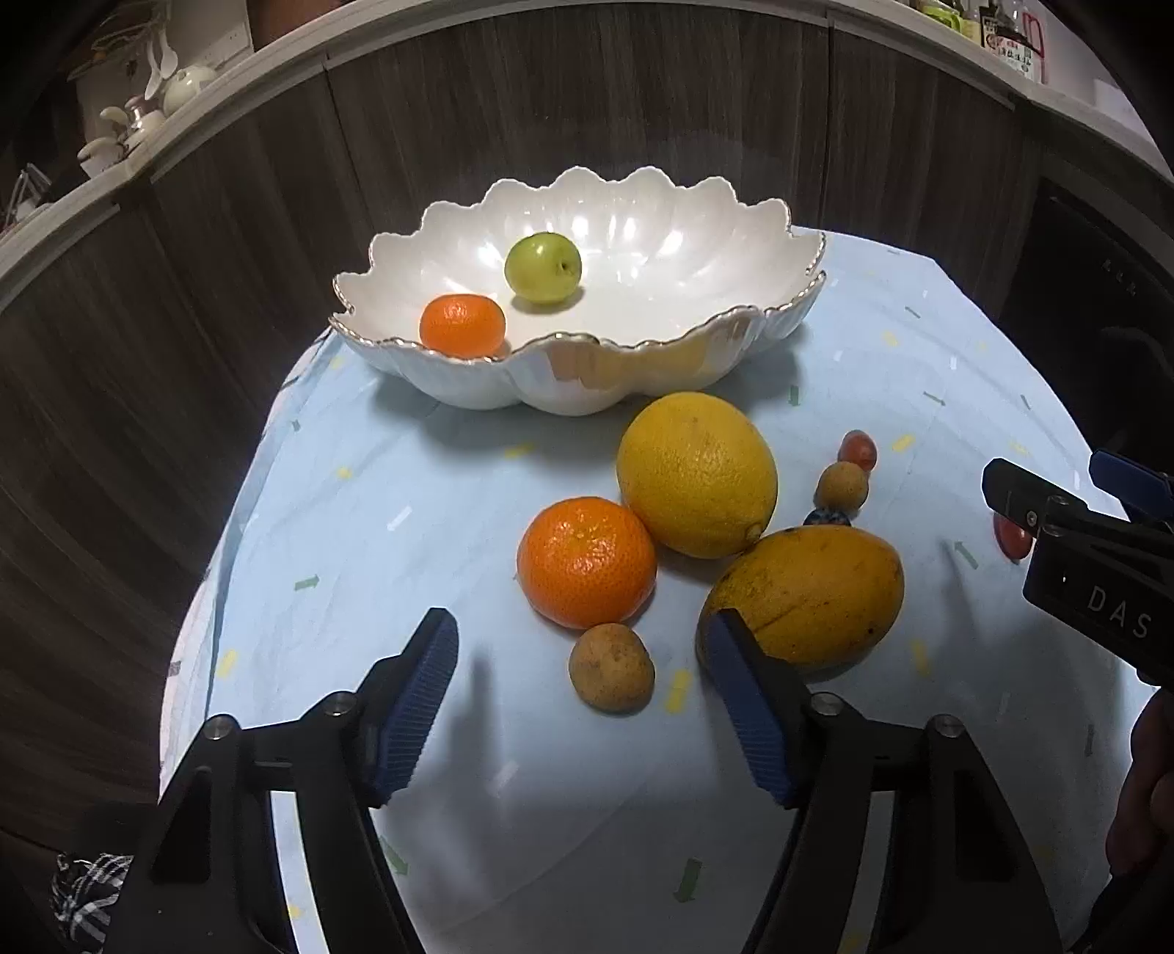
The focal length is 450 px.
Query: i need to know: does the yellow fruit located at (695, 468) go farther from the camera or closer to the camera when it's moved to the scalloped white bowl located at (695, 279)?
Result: farther
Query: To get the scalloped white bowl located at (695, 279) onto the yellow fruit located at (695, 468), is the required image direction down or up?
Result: down
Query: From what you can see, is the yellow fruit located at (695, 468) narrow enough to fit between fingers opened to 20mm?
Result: no
